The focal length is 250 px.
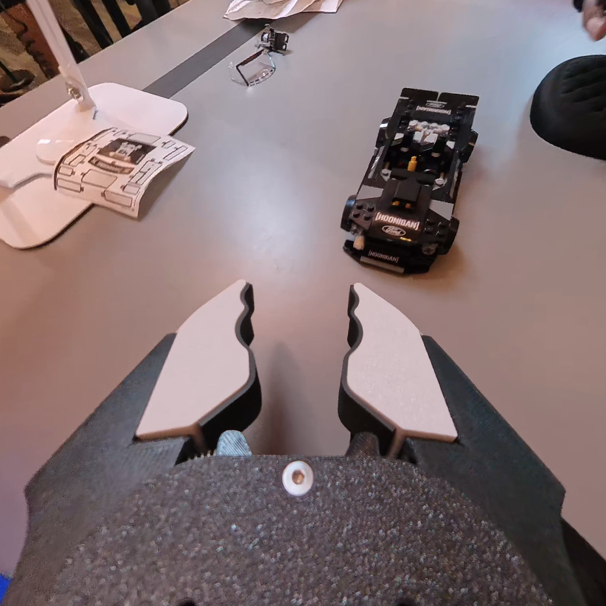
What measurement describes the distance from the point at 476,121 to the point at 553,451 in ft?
0.93

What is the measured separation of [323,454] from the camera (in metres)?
0.14

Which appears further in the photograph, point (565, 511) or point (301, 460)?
point (565, 511)

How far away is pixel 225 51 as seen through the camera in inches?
13.87

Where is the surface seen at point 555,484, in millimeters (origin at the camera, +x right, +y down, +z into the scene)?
(125, 90, 126)

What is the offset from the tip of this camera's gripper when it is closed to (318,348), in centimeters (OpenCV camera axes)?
(1.2, 4.0, 2.7)

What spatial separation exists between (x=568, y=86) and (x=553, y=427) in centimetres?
29.6

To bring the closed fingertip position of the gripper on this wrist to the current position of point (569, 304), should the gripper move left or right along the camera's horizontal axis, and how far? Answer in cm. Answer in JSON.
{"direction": "right", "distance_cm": 17.7}

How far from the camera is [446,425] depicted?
0.06 metres

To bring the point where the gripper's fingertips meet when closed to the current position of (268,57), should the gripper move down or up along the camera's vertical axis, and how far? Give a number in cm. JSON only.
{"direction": "up", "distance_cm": 31.1}

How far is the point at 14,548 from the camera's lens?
138mm

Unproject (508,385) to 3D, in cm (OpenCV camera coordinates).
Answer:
(12.2, 4.9, 15.1)

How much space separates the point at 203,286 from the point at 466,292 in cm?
19.3

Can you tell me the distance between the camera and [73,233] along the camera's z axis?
232 mm

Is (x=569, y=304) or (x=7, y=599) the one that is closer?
(x=7, y=599)

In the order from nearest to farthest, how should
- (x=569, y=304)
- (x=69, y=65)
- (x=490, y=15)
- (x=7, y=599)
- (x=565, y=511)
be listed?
1. (x=7, y=599)
2. (x=565, y=511)
3. (x=569, y=304)
4. (x=69, y=65)
5. (x=490, y=15)

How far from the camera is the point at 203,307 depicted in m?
0.10

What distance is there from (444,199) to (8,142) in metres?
0.48

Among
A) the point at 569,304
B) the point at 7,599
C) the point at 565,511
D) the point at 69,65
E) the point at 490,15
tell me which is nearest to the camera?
the point at 7,599

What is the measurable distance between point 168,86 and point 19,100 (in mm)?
209

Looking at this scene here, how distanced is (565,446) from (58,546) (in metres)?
0.21

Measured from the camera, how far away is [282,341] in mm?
175

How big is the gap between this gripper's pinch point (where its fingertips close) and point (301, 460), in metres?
0.10

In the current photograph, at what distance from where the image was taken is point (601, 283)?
172 millimetres

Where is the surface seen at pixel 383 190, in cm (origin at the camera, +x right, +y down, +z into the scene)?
(5.8, -8.1, 18.3)

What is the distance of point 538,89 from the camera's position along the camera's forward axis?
0.25m

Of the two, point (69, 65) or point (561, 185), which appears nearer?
point (561, 185)
